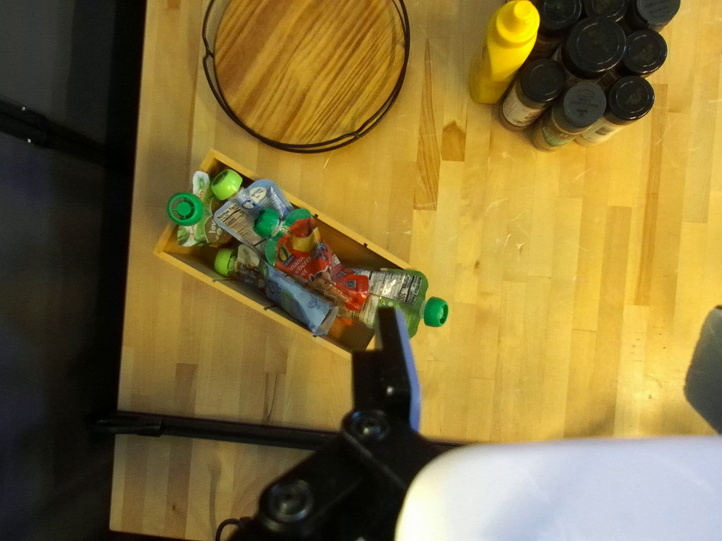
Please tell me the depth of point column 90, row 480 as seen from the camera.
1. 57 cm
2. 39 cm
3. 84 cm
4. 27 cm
3
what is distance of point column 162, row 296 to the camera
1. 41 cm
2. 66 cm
2
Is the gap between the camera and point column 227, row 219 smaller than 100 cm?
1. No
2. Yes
2
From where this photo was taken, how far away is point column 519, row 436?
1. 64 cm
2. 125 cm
1
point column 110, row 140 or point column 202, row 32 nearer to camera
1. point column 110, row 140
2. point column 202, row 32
2
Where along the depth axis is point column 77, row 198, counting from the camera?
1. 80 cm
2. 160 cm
1
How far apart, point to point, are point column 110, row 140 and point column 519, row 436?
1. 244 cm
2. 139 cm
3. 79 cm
3
